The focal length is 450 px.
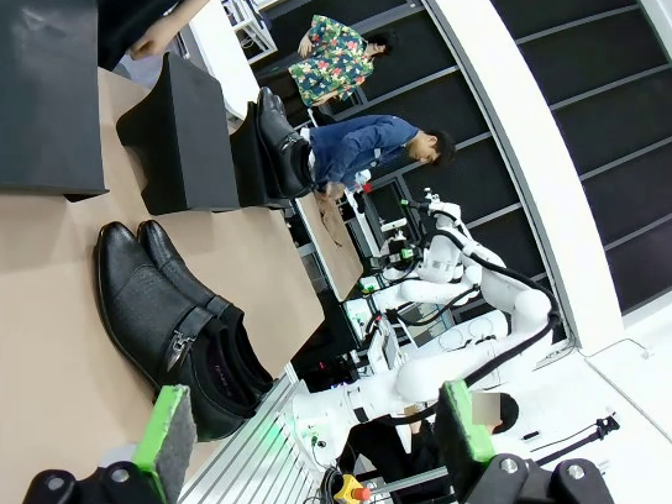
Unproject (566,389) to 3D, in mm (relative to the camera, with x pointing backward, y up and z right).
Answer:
(-3904, -1340, 2302)

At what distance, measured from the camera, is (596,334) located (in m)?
4.385

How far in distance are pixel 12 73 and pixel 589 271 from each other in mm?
5111

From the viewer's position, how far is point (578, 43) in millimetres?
4208

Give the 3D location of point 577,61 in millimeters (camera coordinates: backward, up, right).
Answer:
(-4241, 2169, 2735)

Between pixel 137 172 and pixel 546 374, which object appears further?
pixel 546 374

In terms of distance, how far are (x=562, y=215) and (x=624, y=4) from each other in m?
2.829

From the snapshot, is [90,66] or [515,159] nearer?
[90,66]

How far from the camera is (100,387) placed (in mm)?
380

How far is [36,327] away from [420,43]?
204.80 inches

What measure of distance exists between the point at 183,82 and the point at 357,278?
2.286 m

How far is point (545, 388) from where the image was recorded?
4.172 metres

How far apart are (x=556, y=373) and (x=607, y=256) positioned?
1.436 m

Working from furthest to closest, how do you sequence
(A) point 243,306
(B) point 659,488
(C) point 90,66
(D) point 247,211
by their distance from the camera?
(B) point 659,488 → (D) point 247,211 → (A) point 243,306 → (C) point 90,66

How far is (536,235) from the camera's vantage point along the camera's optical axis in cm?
466.4

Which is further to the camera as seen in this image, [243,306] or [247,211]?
[247,211]

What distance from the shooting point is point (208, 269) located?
71.5 centimetres

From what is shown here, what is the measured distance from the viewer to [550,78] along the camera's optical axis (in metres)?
4.327

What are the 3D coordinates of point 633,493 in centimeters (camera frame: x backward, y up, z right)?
(-225.6, -161.4, 205.8)

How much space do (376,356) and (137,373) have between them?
1964 mm

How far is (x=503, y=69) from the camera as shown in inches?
172.73

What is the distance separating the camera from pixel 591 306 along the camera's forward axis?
172.66 inches

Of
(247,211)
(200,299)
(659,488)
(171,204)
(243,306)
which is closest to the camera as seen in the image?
(200,299)
